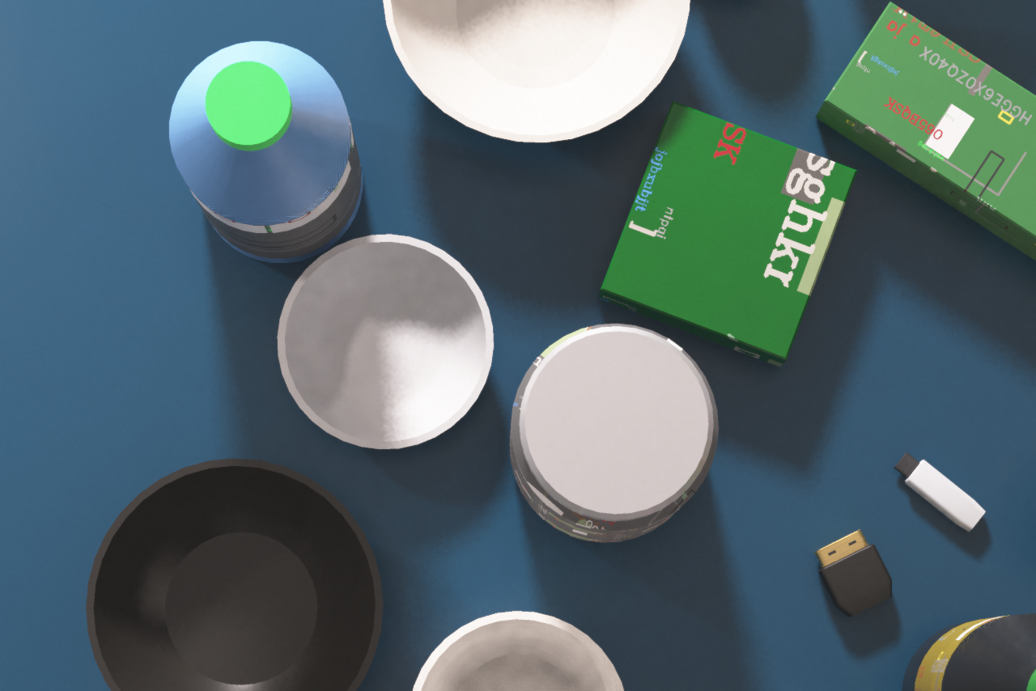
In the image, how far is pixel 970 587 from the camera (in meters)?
1.30

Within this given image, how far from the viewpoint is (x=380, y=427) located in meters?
1.29

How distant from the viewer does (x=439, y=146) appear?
4.312 feet

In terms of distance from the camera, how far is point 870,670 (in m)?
1.29

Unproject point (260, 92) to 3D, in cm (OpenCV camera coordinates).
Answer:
(-9.1, -8.9, 113.3)

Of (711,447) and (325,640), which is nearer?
(711,447)

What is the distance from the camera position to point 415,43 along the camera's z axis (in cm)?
129.4

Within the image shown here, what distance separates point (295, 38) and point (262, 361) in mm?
134

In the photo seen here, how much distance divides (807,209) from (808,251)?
0.054ft

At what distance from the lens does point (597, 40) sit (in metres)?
1.31

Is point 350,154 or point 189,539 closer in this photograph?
point 350,154

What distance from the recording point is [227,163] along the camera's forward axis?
1161 millimetres

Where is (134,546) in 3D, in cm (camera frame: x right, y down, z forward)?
(-15.2, 8.0, 127.6)

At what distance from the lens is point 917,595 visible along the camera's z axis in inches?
51.03

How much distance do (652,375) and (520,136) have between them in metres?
0.14

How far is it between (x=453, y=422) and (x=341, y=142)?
14.6cm

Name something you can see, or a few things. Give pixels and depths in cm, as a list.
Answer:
- plug (854,574): 128.5 cm
- box (727,234): 128.2 cm
